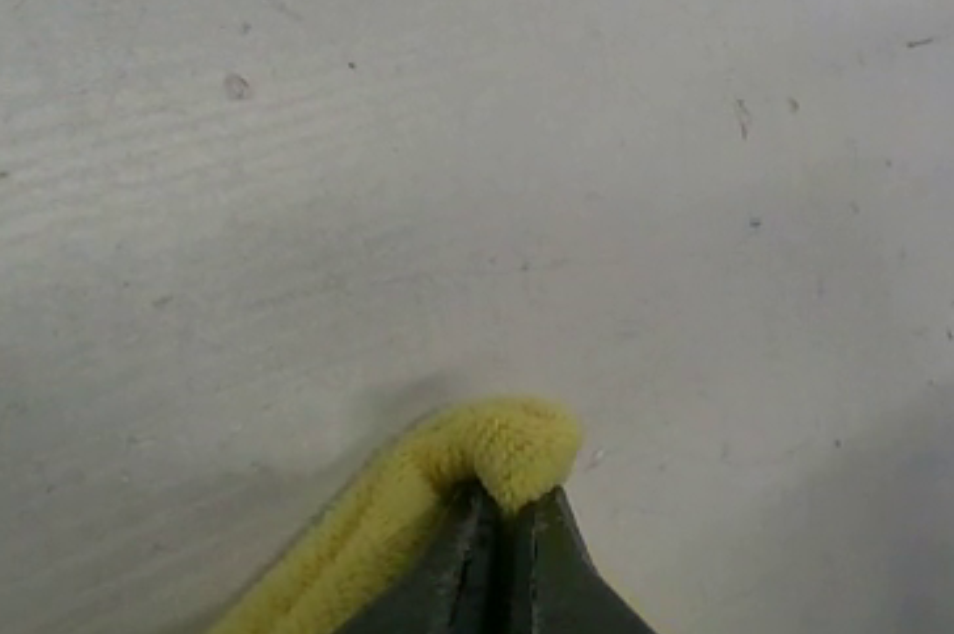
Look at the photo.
Determine how far the end effector tips are from the yellow towel at (517, 444). (in centimeters) Tell me briefly.
Answer: 1.0 cm away.
